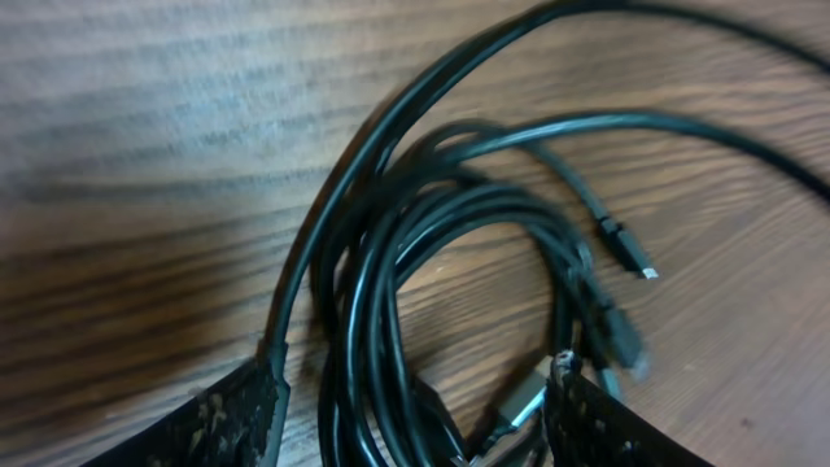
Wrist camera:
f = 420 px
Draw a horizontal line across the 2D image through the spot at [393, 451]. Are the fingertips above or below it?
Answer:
above
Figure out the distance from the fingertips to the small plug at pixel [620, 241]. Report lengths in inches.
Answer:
4.8
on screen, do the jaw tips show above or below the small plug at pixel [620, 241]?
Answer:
below
